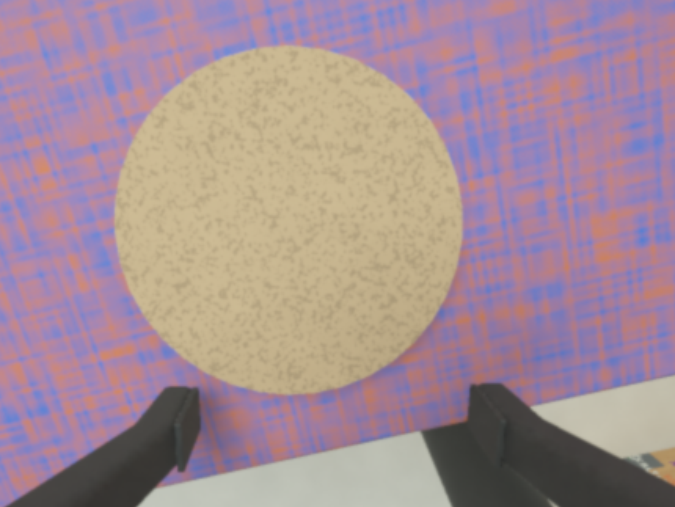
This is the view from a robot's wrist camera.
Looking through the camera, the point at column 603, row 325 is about 149mm away.
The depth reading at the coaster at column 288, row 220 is 134mm.
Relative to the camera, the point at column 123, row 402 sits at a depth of 144mm.
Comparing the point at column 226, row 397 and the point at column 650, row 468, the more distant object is the point at column 650, row 468.
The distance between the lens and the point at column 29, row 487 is 147mm.
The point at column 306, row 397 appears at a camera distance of 147mm.
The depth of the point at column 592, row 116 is 138mm.
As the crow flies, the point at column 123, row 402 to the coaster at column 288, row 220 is 77mm.
